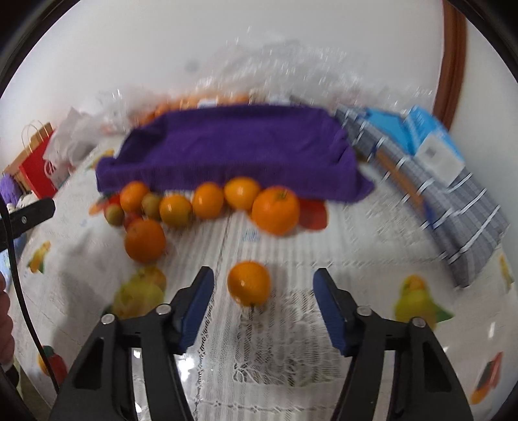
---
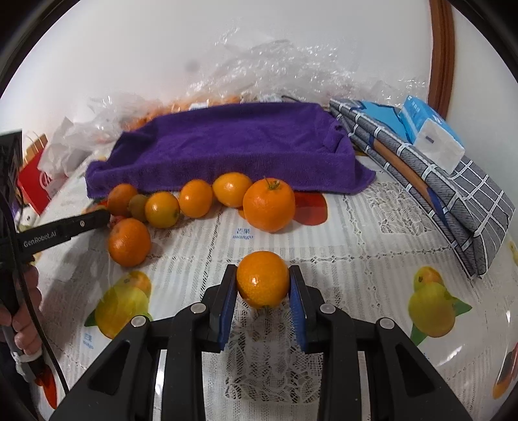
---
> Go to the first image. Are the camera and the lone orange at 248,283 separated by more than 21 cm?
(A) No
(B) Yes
A
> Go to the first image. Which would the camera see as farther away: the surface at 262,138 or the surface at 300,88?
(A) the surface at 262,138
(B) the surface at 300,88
B
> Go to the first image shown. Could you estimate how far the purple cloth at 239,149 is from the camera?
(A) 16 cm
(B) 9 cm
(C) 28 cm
C
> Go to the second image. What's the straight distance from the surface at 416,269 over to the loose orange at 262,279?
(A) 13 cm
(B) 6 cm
A
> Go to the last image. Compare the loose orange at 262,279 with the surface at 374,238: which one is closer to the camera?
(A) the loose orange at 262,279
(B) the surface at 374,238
A
